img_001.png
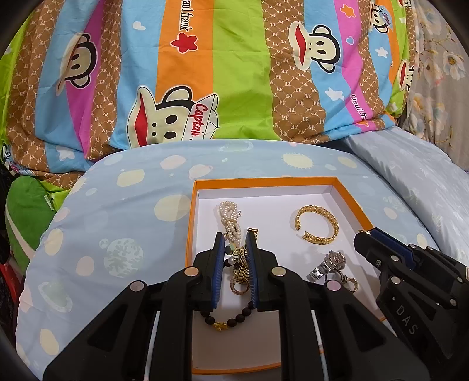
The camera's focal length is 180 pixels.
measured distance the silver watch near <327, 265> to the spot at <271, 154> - 24.7 centimetres.
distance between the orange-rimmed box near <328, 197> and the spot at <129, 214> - 28.2 centimetres.
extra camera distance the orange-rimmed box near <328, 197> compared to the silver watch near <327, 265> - 9.9 centimetres.
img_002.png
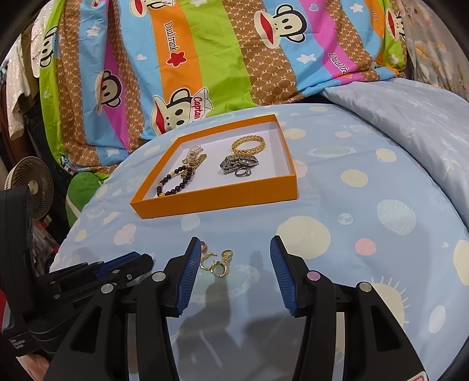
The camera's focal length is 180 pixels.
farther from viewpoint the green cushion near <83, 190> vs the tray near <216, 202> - The green cushion.
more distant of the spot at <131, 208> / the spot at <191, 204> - The spot at <131, 208>.
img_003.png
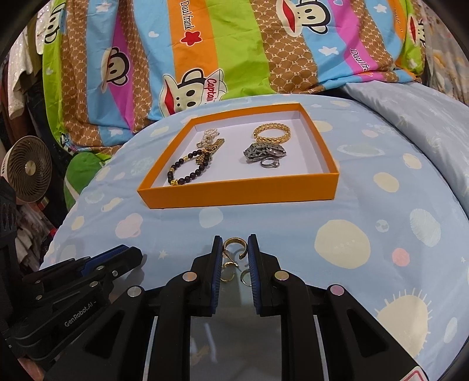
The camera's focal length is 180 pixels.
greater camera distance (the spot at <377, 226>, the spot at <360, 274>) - The spot at <377, 226>.
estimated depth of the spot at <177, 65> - 41.9 centimetres.
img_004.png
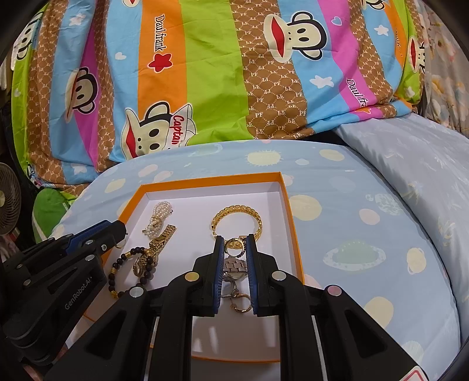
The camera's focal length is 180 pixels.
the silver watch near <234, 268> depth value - 15.2 centimetres.
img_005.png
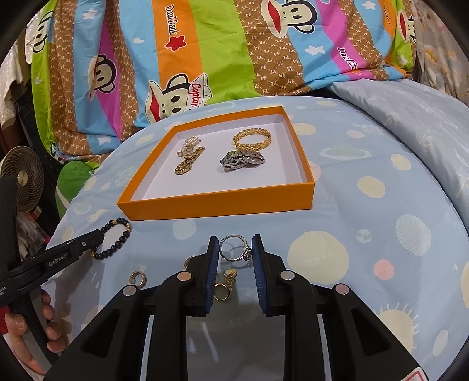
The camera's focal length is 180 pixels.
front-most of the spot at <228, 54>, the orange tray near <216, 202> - The orange tray near <216, 202>.
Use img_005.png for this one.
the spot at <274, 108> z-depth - 27.9 centimetres.
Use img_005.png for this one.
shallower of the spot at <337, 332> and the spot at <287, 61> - The spot at <337, 332>.
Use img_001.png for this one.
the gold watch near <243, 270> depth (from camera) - 15.4 centimetres.
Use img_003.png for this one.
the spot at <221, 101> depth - 43.8 centimetres.
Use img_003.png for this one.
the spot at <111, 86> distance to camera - 46.9 centimetres.
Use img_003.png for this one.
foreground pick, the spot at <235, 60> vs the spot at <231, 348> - The spot at <231, 348>.
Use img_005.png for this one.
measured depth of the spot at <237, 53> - 40.5 centimetres.
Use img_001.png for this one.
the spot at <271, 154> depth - 34.6 centimetres.
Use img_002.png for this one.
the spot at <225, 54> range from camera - 45.2 centimetres.
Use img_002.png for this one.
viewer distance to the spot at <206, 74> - 47.5 centimetres.
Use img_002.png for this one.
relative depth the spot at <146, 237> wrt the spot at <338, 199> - 3.6 centimetres.
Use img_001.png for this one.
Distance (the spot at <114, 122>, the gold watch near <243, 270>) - 42.2 centimetres.
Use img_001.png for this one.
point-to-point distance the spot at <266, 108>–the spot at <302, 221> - 30.2 centimetres.
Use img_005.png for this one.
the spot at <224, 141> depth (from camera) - 28.2 centimetres.
